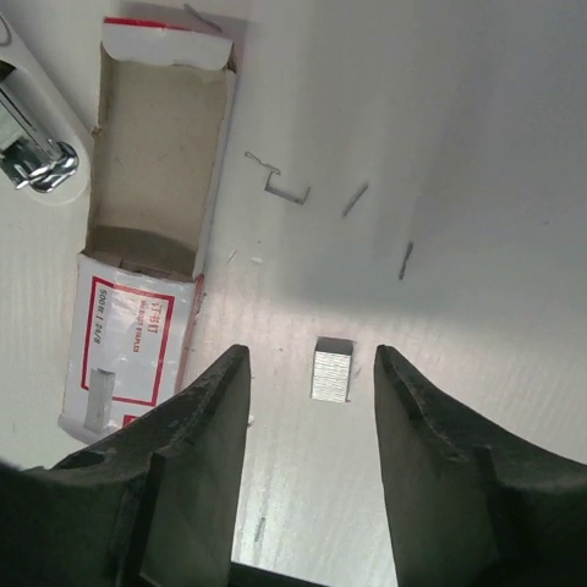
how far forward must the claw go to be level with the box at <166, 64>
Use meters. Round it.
0.06
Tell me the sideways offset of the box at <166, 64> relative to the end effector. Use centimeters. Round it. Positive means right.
-4
